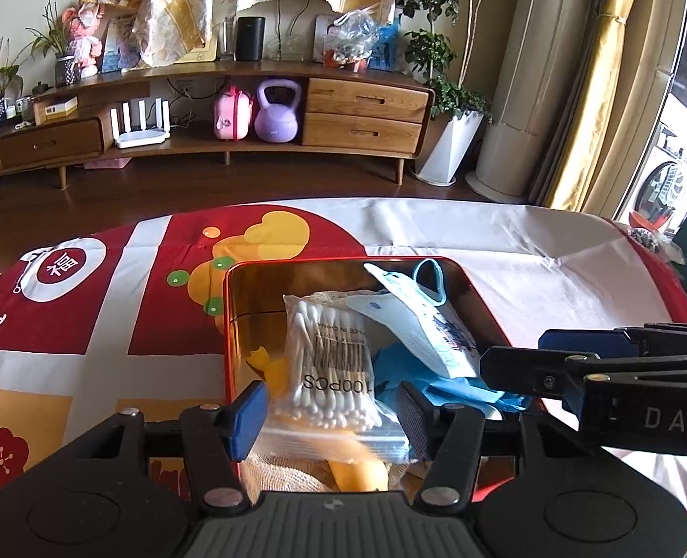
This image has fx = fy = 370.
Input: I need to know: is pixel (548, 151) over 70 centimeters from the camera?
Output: Yes.
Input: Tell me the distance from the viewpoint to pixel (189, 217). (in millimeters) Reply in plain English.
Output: Pixel (189, 217) sits 387 millimeters from the camera.
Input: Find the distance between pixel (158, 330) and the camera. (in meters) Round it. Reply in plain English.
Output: The distance between the lens and pixel (158, 330) is 0.26 meters.
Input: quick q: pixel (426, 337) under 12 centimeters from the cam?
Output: No.
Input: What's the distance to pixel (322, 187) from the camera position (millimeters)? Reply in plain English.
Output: Pixel (322, 187) appears at a camera distance of 1485 millimeters.
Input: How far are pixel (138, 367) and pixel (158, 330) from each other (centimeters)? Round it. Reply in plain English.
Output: As the crow flies, pixel (138, 367) to pixel (158, 330) is 4 centimeters.
